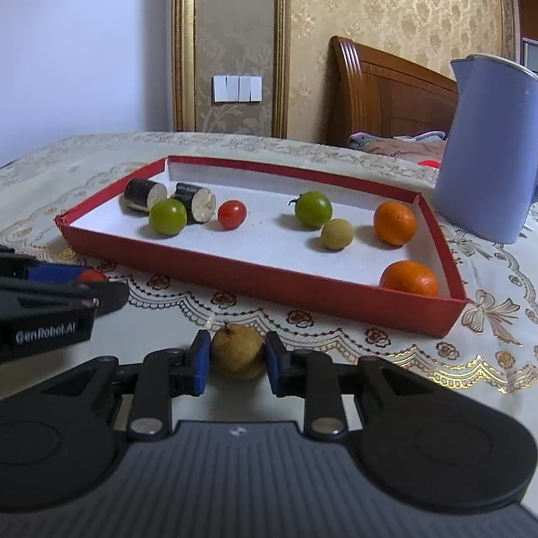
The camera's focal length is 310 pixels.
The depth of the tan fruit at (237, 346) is 5.2 inches.
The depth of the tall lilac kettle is 11.0 inches.
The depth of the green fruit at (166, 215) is 10.4 inches.
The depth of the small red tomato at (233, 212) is 11.0 inches.
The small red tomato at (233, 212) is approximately 1.0 inches in width.
